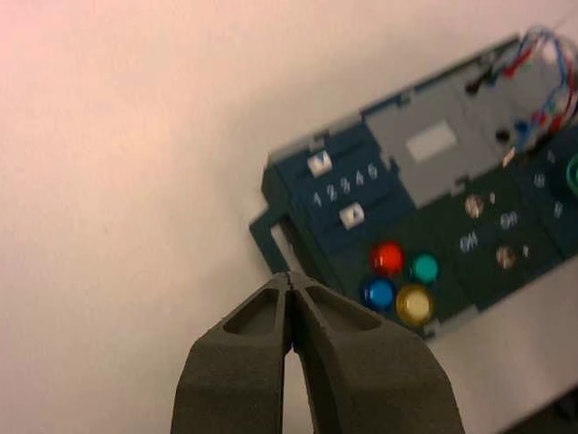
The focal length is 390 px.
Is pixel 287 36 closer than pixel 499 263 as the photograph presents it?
No

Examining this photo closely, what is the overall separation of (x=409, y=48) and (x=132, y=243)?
412 mm

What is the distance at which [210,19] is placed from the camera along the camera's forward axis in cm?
48.2

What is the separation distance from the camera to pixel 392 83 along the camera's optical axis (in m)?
0.491

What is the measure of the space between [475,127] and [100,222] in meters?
0.401

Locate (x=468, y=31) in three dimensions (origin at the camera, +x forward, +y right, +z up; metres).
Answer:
(0.518, 0.229, 0.239)

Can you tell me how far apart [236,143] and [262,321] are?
0.379m

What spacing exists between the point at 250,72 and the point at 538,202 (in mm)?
337

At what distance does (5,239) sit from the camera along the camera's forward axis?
40.3 centimetres

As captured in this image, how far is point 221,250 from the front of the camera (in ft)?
1.401

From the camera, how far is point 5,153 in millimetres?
421

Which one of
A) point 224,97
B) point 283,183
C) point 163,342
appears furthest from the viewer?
point 224,97

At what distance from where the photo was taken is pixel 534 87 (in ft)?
1.339

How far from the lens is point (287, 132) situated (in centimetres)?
46.3

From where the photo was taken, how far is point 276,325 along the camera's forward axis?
9.4 centimetres

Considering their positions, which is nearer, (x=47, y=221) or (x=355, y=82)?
(x=47, y=221)

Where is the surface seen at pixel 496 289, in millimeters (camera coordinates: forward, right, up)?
(363, 185, -66)

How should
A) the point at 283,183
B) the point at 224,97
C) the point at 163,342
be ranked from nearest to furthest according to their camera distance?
the point at 283,183
the point at 163,342
the point at 224,97

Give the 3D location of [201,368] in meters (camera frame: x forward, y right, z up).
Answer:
(0.073, -0.017, -0.029)

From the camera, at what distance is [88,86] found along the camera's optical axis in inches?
17.60

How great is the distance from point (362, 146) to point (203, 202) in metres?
0.182

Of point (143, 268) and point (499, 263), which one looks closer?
point (499, 263)

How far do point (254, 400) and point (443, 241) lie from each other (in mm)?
331
